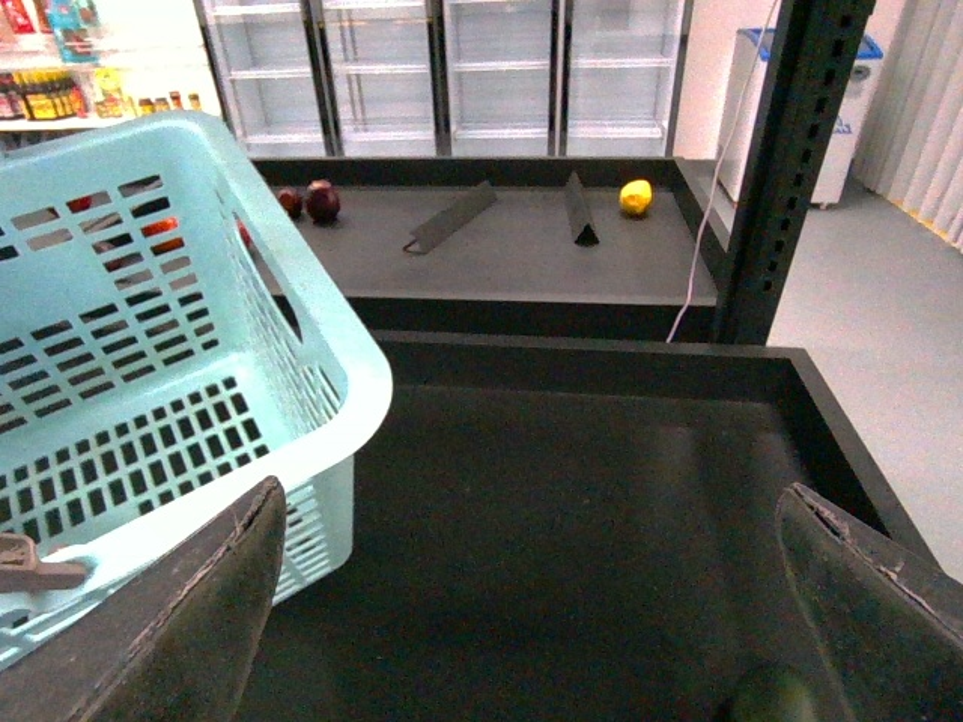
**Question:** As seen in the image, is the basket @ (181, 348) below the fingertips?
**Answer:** No.

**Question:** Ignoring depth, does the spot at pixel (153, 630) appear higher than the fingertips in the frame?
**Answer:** No.

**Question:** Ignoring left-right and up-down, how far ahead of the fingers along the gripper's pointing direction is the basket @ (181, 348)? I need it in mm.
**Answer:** Along the tool axis, the basket @ (181, 348) sits beyond the tool tip by 330 mm.

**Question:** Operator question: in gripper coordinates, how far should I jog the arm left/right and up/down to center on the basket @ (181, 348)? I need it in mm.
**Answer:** To line the gripper up with the basket @ (181, 348) in its own frame, it should move 242 mm to the left and 148 mm down.

